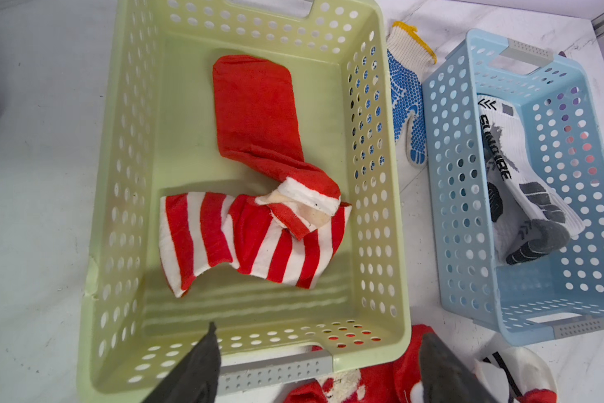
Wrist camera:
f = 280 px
### In a left-right mirrored copy of this photo, which side shows the blue basket at 579,280, left or right?
left

### Which way, right or left, should you tell someone standing in front of the camera and facing it to turn so the blue basket at 579,280 is straight ahead?
left

